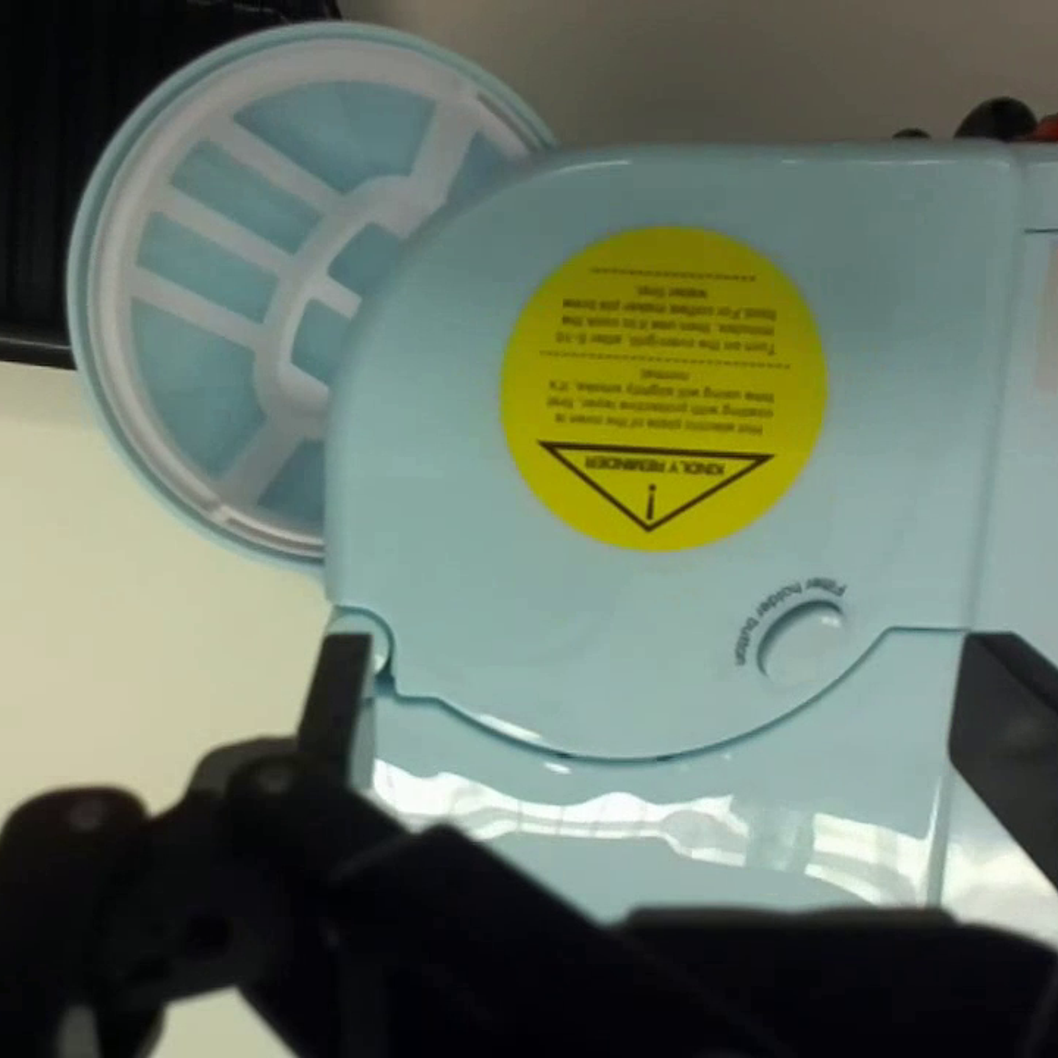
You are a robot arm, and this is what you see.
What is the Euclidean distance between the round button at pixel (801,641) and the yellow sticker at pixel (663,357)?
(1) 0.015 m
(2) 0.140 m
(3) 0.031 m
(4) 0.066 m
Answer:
4
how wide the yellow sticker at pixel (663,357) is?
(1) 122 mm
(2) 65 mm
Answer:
2
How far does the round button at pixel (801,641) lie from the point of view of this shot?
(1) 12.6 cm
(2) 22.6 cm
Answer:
2
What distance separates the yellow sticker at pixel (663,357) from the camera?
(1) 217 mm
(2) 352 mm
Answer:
1
